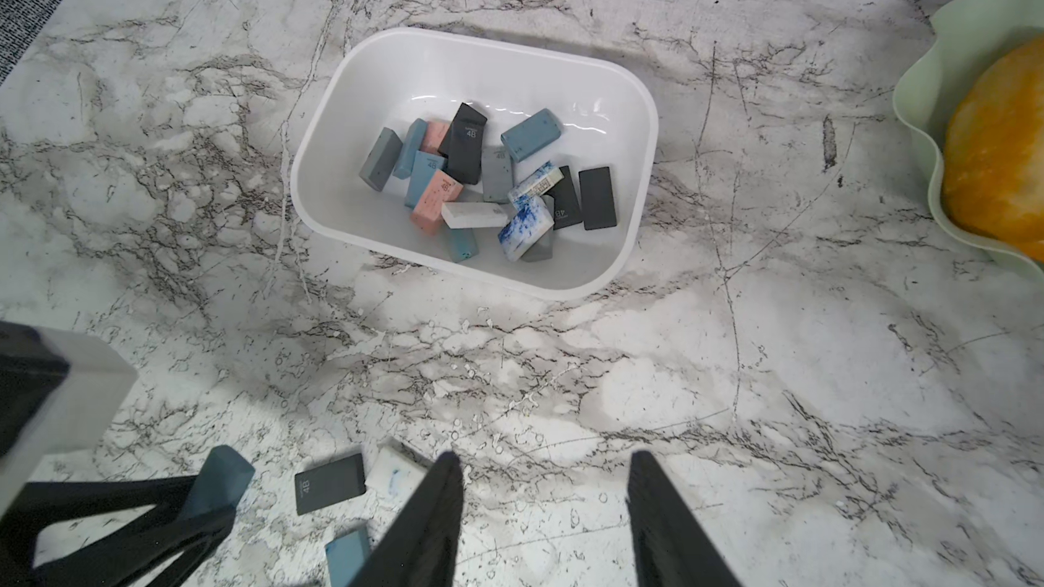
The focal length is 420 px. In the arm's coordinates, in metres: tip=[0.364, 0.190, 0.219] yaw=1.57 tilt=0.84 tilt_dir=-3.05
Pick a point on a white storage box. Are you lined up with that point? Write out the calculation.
White storage box: pixel (483, 43)
Where the gripper would land if it went straight down: (577, 438)
Error right in the picture ≈ -0.065 m
Error up in the picture ≈ 0.257 m
Picture right, in the arm's axes = (cos(yaw), sin(yaw)) = (cos(1.57), sin(1.57)) = (0.001, 1.000)
Picture up, in the arm's axes = (-sin(yaw), cos(yaw)) = (-1.000, 0.001)
Move = error right × picture right + error up × picture up = -0.065 × (0.001, 1.000) + 0.257 × (-1.000, 0.001) = (-0.257, -0.065) m
New position = tip + move = (0.364, 0.190) + (-0.257, -0.065) = (0.107, 0.125) m
Length of the move = √((-0.257)² + (-0.065)²) = 0.265 m
Lined up (within 0.02 m)? 0.265 ≥ 0.02, so no
